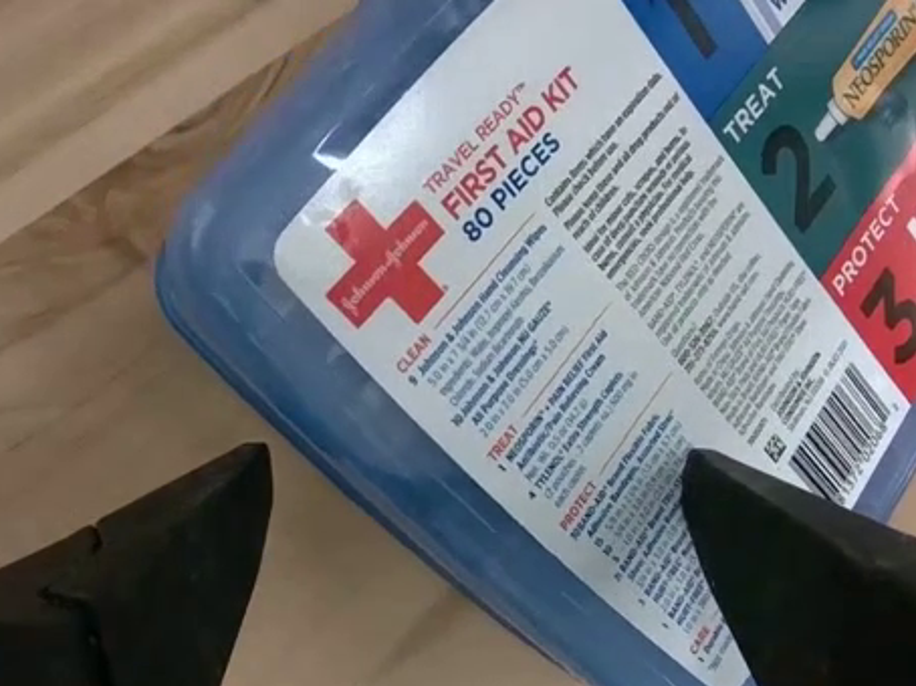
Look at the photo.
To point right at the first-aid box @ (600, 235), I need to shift 1.6 cm right and 4.1 cm up.
